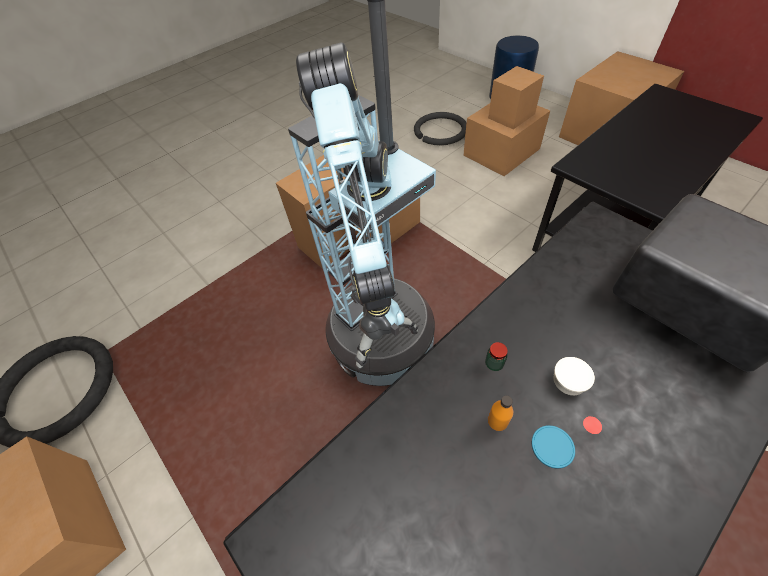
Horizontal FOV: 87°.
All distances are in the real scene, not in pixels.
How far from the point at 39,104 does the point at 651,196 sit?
5783 millimetres

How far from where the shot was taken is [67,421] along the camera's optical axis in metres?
2.222

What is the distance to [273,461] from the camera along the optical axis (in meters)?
2.091

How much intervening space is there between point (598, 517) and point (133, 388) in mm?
2429

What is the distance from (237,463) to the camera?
209.8 centimetres

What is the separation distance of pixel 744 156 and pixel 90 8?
626.9cm

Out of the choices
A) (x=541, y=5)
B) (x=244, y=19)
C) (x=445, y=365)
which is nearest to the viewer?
(x=445, y=365)

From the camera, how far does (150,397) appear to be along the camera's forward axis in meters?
2.355

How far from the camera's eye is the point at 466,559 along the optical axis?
111.5 cm

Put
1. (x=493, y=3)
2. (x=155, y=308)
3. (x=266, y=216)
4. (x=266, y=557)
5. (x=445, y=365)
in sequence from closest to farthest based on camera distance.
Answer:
1. (x=266, y=557)
2. (x=445, y=365)
3. (x=155, y=308)
4. (x=266, y=216)
5. (x=493, y=3)

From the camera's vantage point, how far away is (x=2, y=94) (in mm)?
4144

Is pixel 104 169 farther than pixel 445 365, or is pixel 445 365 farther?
pixel 104 169

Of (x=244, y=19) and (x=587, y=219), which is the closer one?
(x=587, y=219)

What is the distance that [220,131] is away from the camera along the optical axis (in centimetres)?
403.4

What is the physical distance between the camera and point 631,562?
1086mm

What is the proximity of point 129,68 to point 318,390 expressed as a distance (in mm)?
4763

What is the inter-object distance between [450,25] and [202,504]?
493.2cm

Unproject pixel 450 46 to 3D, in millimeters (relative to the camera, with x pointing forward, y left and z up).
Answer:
(4628, -757, 2750)

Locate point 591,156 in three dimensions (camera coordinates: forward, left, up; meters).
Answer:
(2.301, -1.175, 0.744)

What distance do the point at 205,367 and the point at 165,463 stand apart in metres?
0.549

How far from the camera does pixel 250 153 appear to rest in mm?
3770

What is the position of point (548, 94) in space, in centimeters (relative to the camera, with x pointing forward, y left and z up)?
(401.7, -162.5, 191.2)

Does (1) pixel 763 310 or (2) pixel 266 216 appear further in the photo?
(2) pixel 266 216
